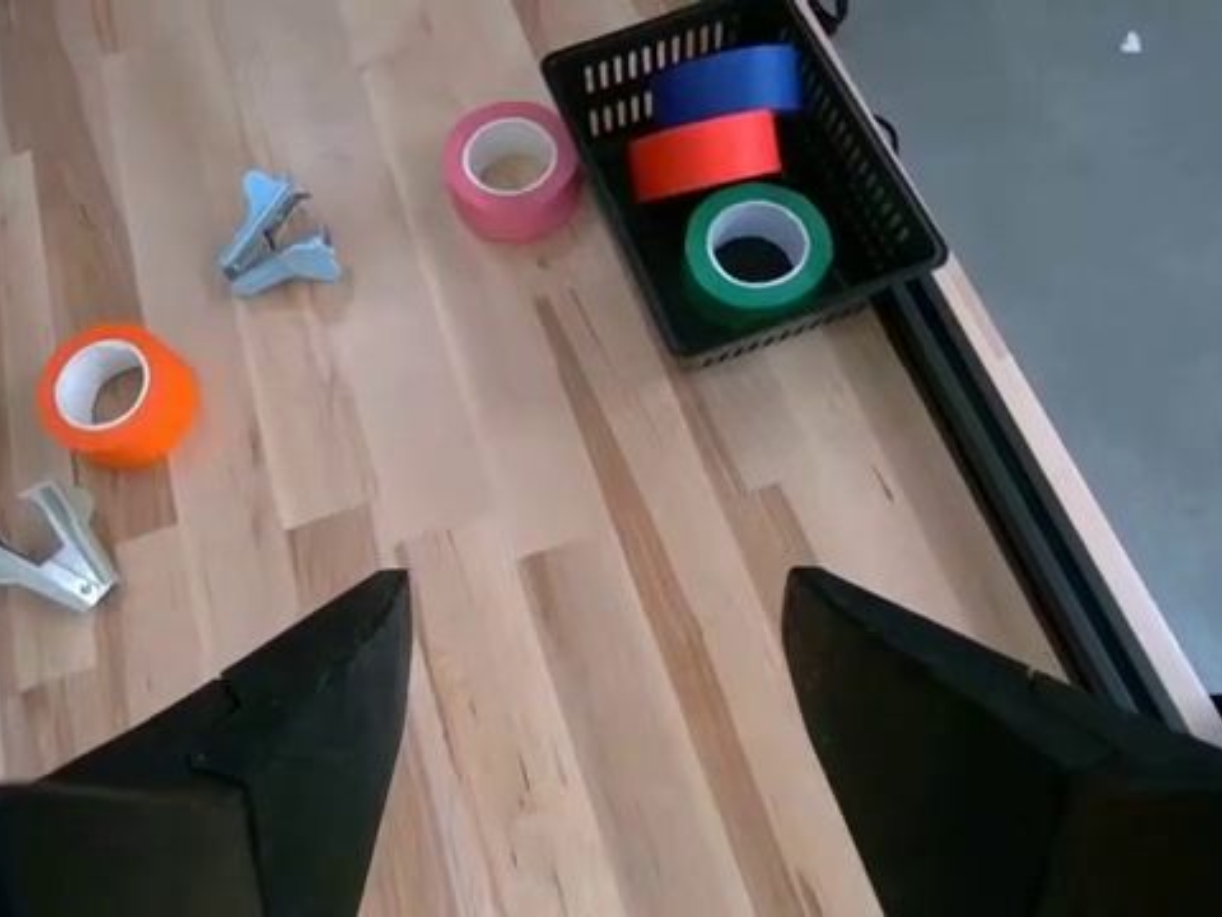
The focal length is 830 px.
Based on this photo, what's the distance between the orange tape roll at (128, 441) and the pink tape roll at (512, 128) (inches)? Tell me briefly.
Around 9 inches, point to point.

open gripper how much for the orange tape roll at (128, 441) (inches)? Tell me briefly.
Probably around 3 inches.

